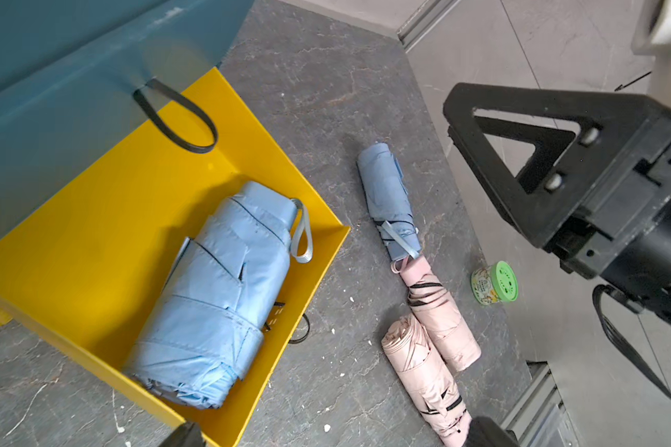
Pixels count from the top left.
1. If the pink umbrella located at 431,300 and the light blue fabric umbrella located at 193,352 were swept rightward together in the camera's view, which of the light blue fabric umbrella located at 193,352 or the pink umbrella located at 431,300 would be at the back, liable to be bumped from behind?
the light blue fabric umbrella
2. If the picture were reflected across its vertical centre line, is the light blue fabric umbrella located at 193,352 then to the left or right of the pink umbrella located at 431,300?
right
